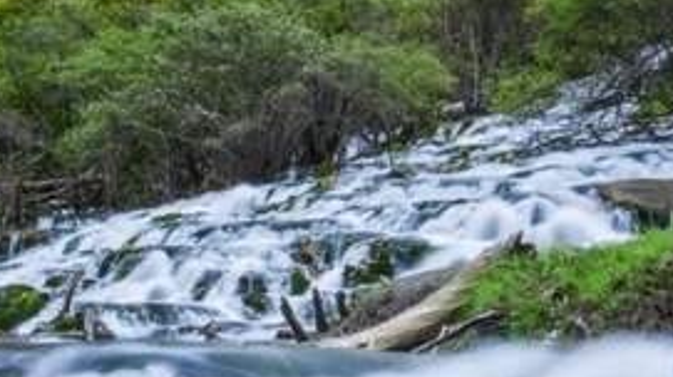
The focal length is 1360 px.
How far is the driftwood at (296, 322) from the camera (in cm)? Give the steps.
Edge pixels: (279, 298), (303, 342)
Actual size ≈ 33.9 cm
Size in the image = √((303 - 279)² + (342 - 298)²) = 50 px
Distance = focal length · actual size / size in the image = 1360 · 33.9 / 50 = 922.1 cm
